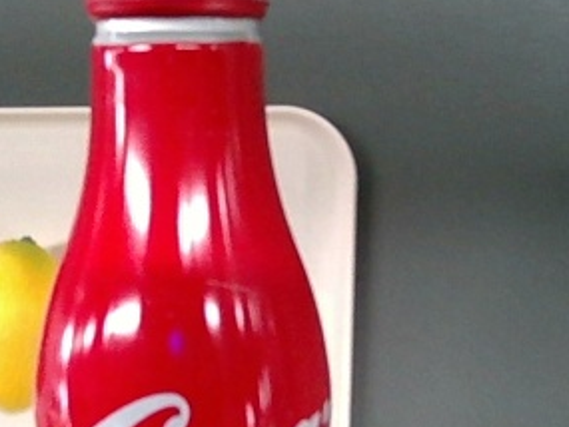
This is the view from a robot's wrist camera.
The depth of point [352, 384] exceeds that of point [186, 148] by 25.6 centimeters.
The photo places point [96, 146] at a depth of 11.6 centimeters.
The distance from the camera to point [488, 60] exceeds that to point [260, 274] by 25.3 centimeters.
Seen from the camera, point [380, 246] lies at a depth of 36.9 centimeters.
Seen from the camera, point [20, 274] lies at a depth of 34.4 centimeters.
